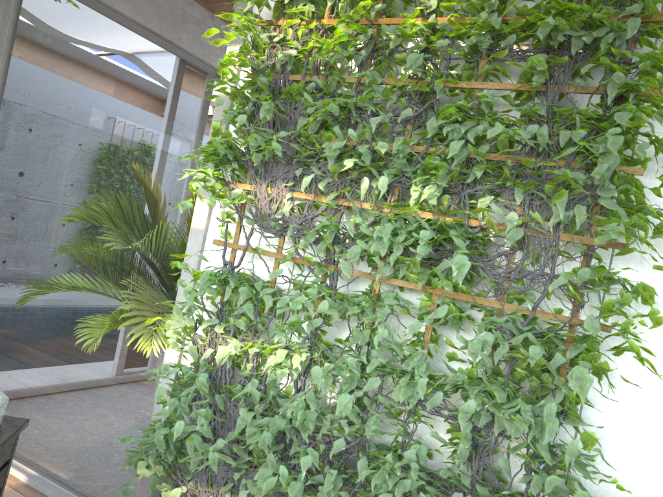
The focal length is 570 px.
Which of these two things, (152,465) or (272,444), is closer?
(272,444)

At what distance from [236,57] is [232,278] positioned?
0.85m

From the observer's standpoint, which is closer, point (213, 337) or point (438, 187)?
point (438, 187)

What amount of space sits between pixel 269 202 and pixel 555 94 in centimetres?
101

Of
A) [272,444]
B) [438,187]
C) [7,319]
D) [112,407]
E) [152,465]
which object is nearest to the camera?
[438,187]

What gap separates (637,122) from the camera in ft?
4.79

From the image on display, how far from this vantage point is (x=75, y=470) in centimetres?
265

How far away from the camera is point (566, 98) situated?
164 cm

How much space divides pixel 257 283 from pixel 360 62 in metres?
0.84

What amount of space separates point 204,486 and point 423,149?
1429 millimetres

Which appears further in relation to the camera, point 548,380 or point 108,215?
point 108,215

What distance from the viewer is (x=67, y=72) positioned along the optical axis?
9.66ft

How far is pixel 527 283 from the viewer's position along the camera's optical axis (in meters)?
1.64

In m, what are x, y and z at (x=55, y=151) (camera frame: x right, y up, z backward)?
(-1.41, 0.49, -2.93)

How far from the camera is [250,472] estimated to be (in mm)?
2012

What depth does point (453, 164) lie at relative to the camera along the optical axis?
5.70 ft

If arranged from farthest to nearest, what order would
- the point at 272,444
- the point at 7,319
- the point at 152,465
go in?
the point at 7,319
the point at 152,465
the point at 272,444

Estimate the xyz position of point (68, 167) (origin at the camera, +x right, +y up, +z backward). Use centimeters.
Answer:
(-131, 41, -287)

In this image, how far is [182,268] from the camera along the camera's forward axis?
221cm

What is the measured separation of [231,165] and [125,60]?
3.37 feet

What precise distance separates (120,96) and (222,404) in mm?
1579

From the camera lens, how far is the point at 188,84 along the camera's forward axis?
255 cm

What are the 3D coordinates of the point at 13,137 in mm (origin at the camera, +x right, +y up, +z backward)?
(-1717, 600, -3104)
